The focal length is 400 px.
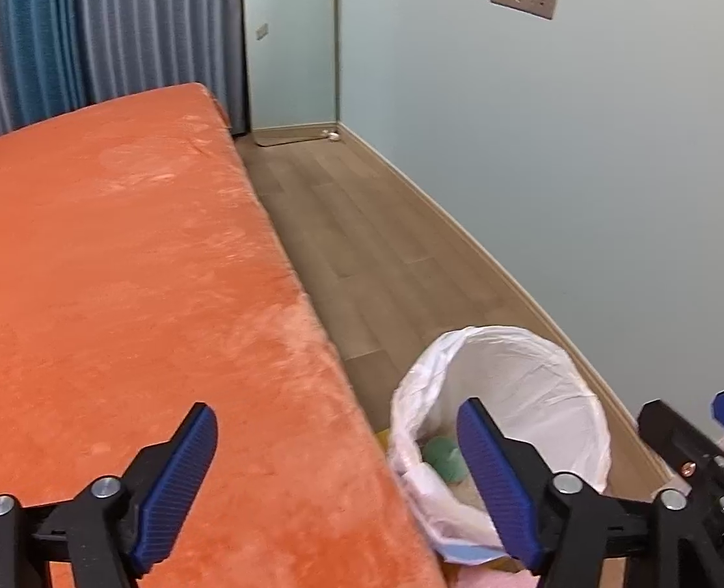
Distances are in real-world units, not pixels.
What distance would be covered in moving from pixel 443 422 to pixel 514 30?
1.065 metres

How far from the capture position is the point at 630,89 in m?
0.688

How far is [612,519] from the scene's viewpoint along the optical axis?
0.214ft

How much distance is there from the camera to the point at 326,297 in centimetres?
120.4

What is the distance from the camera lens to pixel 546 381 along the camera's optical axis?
45.6 cm

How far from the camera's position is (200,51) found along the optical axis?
1567 millimetres

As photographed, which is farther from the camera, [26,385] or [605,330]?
[605,330]

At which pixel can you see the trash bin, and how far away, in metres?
(512, 395), 0.496 metres

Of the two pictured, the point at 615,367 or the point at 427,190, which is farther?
the point at 427,190

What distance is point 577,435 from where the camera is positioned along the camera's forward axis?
15.99 inches

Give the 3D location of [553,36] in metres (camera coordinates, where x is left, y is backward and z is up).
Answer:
(-0.522, -0.813, 0.680)

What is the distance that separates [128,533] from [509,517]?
0.274ft

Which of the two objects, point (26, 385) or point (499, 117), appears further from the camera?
point (499, 117)

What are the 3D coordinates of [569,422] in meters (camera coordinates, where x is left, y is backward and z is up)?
(-0.257, -0.427, -0.155)

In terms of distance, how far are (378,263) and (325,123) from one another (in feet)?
3.956

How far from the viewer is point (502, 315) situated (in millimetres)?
1227

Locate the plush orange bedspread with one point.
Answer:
(72, 298)

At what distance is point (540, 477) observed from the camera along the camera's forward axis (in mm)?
81

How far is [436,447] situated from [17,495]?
0.524 m
